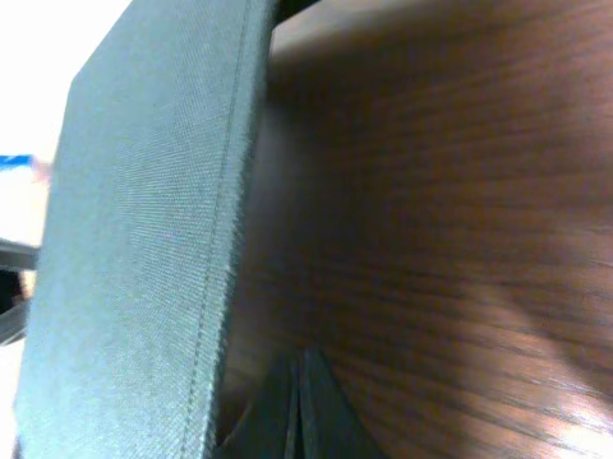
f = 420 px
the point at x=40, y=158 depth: 789 mm.
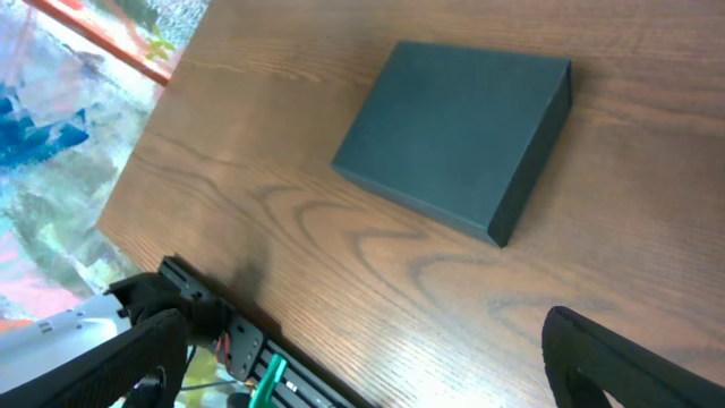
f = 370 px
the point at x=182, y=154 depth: 777 mm.
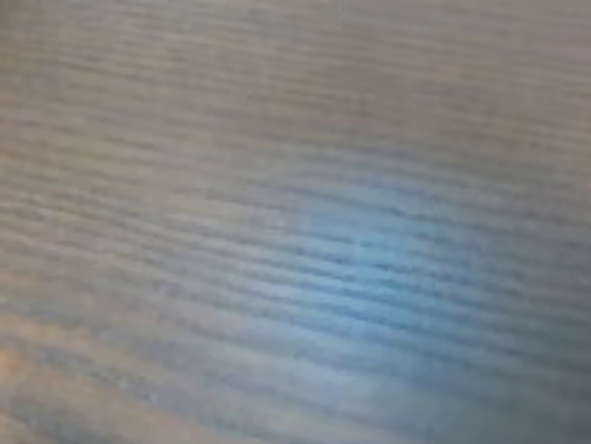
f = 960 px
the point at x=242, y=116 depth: 252 mm.
